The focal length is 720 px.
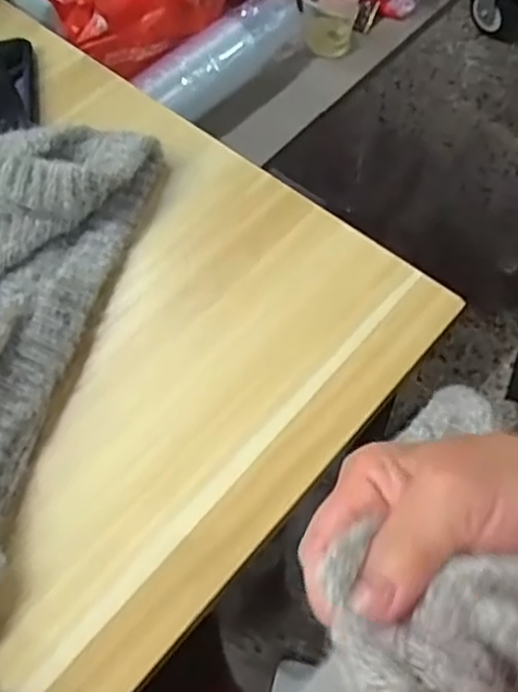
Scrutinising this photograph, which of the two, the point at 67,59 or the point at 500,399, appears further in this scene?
the point at 500,399

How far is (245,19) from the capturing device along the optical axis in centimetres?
69.1

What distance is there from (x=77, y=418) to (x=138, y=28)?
0.442 m

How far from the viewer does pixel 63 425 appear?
1.318ft

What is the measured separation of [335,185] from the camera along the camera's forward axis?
4.383ft

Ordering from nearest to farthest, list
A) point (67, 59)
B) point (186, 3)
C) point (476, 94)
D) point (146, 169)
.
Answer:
point (146, 169)
point (67, 59)
point (186, 3)
point (476, 94)

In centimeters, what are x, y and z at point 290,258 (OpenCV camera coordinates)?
(2.0, -5.5, 44.7)

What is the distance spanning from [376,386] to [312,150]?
0.995m

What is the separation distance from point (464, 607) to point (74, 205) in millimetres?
308

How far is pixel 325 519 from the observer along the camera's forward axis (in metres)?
0.267

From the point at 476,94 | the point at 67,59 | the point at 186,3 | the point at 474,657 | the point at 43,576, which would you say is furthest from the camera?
the point at 476,94

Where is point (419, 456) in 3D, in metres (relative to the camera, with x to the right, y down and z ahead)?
(0.058, 0.039, 0.266)

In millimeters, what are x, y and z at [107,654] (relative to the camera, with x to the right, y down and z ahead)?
(-71, 142, 351)

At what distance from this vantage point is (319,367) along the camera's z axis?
42.3 cm

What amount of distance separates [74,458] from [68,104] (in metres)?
0.279

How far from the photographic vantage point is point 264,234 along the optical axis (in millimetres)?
454

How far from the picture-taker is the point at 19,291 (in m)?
0.403

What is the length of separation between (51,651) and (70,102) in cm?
37.1

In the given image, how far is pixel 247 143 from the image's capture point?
0.729 metres

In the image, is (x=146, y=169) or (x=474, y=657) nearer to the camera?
(x=474, y=657)

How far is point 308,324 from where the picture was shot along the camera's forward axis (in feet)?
1.429

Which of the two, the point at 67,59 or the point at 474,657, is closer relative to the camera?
the point at 474,657

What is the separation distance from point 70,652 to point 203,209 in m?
0.262
